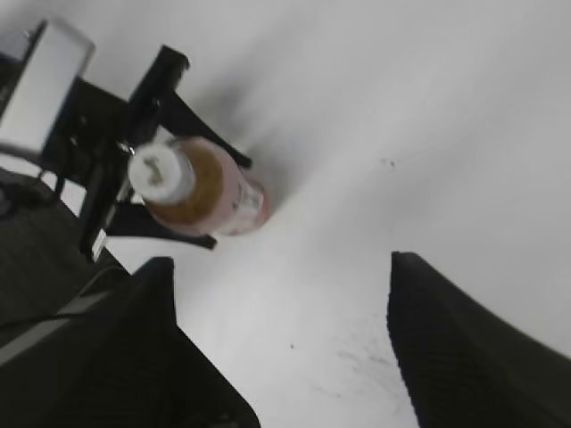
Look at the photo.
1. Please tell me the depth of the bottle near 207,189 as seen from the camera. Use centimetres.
About 26.3 centimetres.
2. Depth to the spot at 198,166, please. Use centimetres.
The camera is 26.3 centimetres from the spot at 198,166.
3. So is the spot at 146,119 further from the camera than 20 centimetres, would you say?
yes
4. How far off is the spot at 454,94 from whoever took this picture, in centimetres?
About 44.6 centimetres.
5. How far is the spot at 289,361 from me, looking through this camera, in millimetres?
Estimated at 422 millimetres.
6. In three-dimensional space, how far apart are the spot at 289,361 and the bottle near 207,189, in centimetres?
23.3 centimetres or so.
